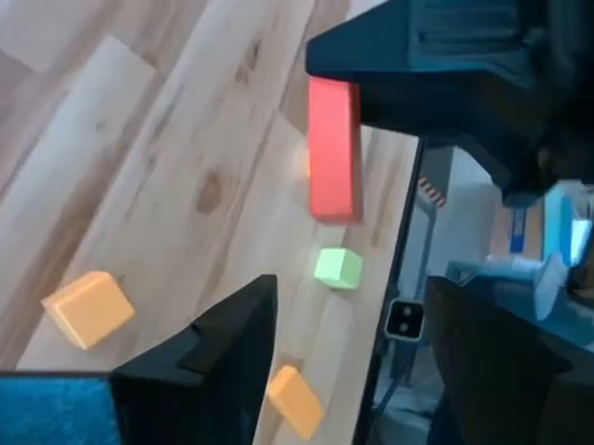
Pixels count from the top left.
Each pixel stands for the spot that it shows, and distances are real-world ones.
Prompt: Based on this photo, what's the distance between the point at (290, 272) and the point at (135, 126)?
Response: 6.8 inches or so.

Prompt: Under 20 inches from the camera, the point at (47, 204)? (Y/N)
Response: Y.

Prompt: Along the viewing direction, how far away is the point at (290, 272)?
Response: That's 14.3 inches.

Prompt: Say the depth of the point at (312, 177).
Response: Depth: 5.3 inches.

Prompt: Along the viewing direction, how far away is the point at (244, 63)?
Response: 13.3 inches or so.

